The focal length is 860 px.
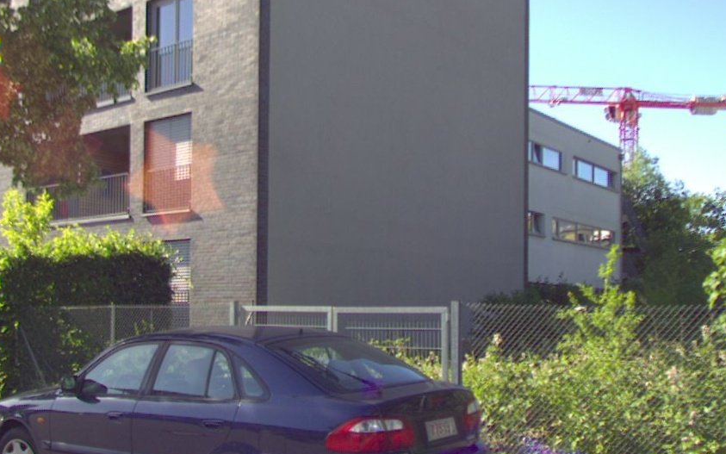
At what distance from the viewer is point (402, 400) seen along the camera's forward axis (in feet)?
16.7

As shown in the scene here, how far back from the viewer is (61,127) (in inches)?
359

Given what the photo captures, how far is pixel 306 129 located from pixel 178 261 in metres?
5.11

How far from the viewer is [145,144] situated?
20818 millimetres

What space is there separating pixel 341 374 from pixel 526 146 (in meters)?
25.8

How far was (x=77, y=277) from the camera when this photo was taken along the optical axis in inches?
575

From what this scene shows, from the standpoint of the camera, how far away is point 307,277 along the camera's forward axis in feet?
65.3

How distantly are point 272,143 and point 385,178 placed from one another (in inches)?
181

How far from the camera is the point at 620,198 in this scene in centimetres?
4594

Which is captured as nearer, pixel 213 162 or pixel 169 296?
pixel 169 296

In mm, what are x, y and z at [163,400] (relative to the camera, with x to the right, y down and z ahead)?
(-1394, 1170, 5820)

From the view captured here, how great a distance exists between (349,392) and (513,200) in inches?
973

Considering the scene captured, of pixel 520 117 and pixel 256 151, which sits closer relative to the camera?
pixel 256 151

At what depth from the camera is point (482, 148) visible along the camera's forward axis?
90.5 ft

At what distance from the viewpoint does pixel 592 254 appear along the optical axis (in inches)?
1679

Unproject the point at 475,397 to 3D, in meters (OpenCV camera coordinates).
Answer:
(0.74, 1.11, 5.83)

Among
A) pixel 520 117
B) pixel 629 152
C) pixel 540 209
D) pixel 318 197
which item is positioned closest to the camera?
pixel 318 197

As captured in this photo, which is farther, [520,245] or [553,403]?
[520,245]

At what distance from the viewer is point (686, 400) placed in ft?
26.0

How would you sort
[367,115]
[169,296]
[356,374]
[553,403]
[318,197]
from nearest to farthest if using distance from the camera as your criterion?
[356,374] → [553,403] → [169,296] → [318,197] → [367,115]

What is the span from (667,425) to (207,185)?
12.9 metres

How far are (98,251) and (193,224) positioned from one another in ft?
15.2

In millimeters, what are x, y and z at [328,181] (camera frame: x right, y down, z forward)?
(-859, -1052, 20779)
